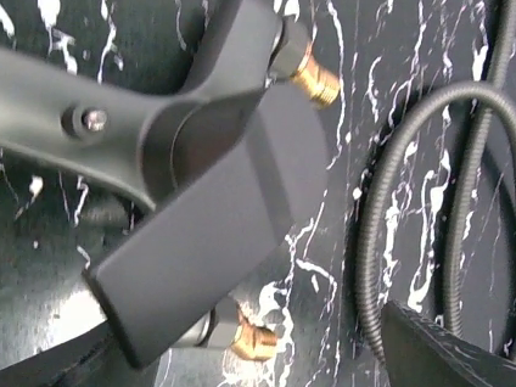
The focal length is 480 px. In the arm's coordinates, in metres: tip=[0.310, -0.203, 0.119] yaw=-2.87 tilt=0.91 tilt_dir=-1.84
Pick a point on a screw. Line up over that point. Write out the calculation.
Screw: pixel (95, 118)
Spot straight below the gripper: (150, 264)
Error right in the picture ≈ -0.036 m
Error up in the picture ≈ 0.064 m
Picture right, in the arm's axes = (cos(yaw), sin(yaw)) = (cos(-2.87), sin(-2.87)) = (-0.963, -0.268)
Picture up, in the arm's axes = (-sin(yaw), cos(yaw)) = (0.268, -0.963)
Move = error right × picture right + error up × picture up = -0.036 × (-0.963, -0.268) + 0.064 × (0.268, -0.963) = (0.052, -0.052) m
New position = tip + move = (0.310, -0.203) + (0.052, -0.052) = (0.362, -0.255) m
Distance to move = √(0.052² + (-0.052)²) = 0.074 m
Lined up before moving (within 0.02 m)? 0.074 ≥ 0.02, so no
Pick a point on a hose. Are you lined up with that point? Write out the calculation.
Hose: pixel (487, 93)
Spot straight below the gripper: (150, 264)
Error right in the picture ≈ 0.239 m
Error up in the picture ≈ 0.110 m
Picture right, in the arm's axes = (cos(yaw), sin(yaw)) = (cos(-2.87), sin(-2.87)) = (-0.963, -0.268)
Picture up, in the arm's axes = (-sin(yaw), cos(yaw)) = (0.268, -0.963)
Move = error right × picture right + error up × picture up = 0.239 × (-0.963, -0.268) + 0.110 × (0.268, -0.963) = (-0.201, -0.170) m
New position = tip + move = (0.310, -0.203) + (-0.201, -0.170) = (0.109, -0.373) m
Distance to move = √((-0.201)² + (-0.170)²) = 0.263 m
Lined up (within 0.02 m)? 0.263 ≥ 0.02, so no
